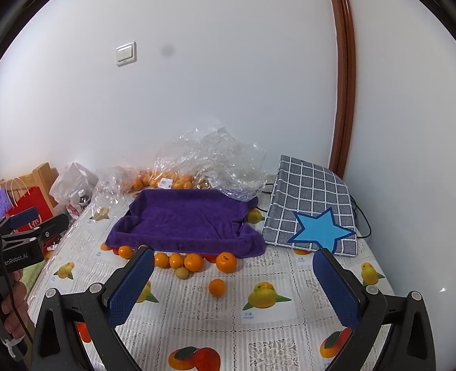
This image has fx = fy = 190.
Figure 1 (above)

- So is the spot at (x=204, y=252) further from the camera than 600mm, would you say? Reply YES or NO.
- NO
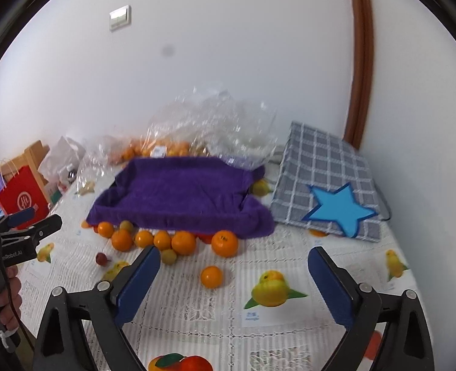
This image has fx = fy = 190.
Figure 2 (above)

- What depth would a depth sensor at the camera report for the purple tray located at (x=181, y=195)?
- Approx. 402mm
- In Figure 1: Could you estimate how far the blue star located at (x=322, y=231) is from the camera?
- Approx. 396mm
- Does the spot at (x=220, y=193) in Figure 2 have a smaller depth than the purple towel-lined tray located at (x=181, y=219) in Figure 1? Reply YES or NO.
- YES
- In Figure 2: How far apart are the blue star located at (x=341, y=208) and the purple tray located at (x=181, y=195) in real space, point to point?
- Approx. 339mm
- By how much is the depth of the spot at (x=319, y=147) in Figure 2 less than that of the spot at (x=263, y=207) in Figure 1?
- 89mm
